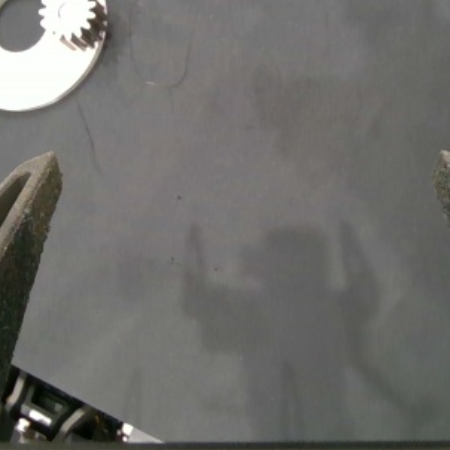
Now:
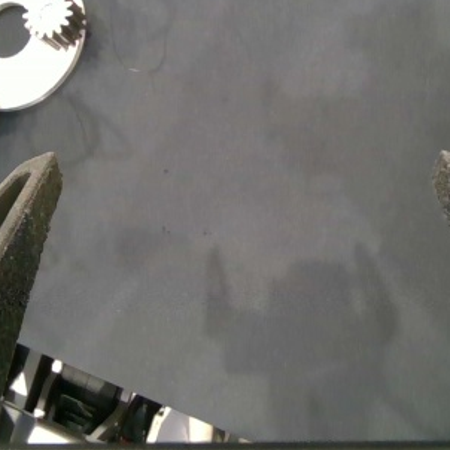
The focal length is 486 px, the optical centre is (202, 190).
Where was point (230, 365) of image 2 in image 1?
[231, 407]
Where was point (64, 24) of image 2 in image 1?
[85, 27]
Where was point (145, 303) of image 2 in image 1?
[147, 334]
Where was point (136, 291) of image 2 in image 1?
[138, 321]
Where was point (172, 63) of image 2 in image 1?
[194, 80]
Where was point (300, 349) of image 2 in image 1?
[305, 397]
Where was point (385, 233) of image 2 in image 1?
[405, 287]
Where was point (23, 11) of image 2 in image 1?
[38, 2]
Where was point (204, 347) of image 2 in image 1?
[206, 386]
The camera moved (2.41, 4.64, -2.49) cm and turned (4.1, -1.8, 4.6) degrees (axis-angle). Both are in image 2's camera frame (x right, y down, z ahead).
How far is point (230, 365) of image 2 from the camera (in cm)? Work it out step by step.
In image 1: (231, 407)
Lens distortion: small
Corrected for the turn = (231, 407) rotated by (-4.1, 1.8, -4.6) degrees = (267, 447)
Parallax in y = 447 − 365 = 82 px
Pixels from centre = 447 − 190 = 257 px
Depth = (focal length × move down − pixels from centre × move ahead) / parallax = (486 × 4.64 − 257 × (-2.49)) / 82 = (2255.04 − (-639.93)) / 82 = 2894.97 / 82 = 35.3 cm
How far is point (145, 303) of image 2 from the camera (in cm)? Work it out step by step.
In image 1: (147, 334)
Lens distortion: small
Corrected for the turn = (147, 334) rotated by (-4.1, 1.8, -4.6) degrees = (175, 376)
Parallax in y = 376 − 303 = 73 px
Pixels from centre = 376 − 190 = 186 px
Depth = (focal length × move down − pixels from centre × move ahead) / parallax = (486 × 4.64 − 186 × (-2.49)) / 73 = (2255.04 − (-463.14)) / 73 = 2718.18 / 73 = 37.2 cm
